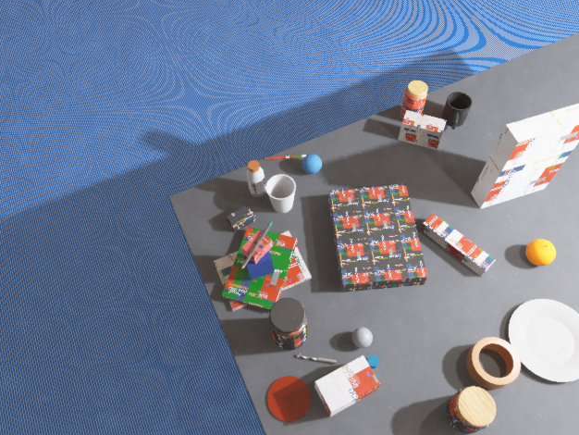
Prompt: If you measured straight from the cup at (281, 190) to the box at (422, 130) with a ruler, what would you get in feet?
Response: 1.4 ft.

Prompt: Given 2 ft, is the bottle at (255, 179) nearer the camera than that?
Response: No.

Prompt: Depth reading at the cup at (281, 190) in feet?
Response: 4.6 ft.

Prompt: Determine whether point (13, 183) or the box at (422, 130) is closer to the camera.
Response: The box at (422, 130).

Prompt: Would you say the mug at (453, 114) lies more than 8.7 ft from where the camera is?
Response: No.

